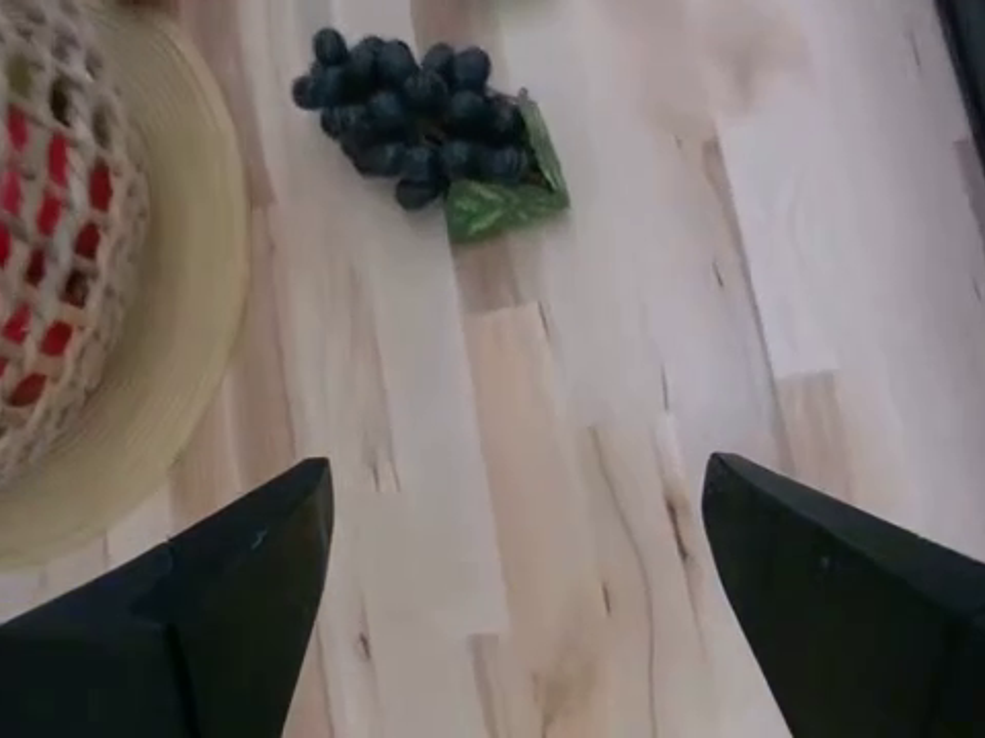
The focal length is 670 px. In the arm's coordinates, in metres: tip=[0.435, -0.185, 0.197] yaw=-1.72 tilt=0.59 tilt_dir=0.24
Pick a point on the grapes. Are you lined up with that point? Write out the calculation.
Grapes: at (415, 113)
Spot straight below the gripper: (588, 491)
Offset right in the picture: about -0.067 m
Offset up in the picture: about 0.166 m
Picture right, in the arm's axes = (cos(yaw), sin(yaw)) = (cos(-1.72), sin(-1.72)) = (-0.149, -0.989)
Picture up, in the arm's axes = (-sin(yaw), cos(yaw)) = (0.989, -0.149)
Move = offset right * picture right + offset up * picture up = -0.067 * (-0.149, -0.989) + 0.166 * (0.989, -0.149) = (0.174, 0.042) m
Goal = tip + move = (0.435, -0.185) + (0.174, 0.042) = (0.609, -0.143) m
Length of the move = sqrt(0.174^2 + 0.042^2) = 0.179 m
Lined up (within 0.02 m)? 0.179 >= 0.02, so no
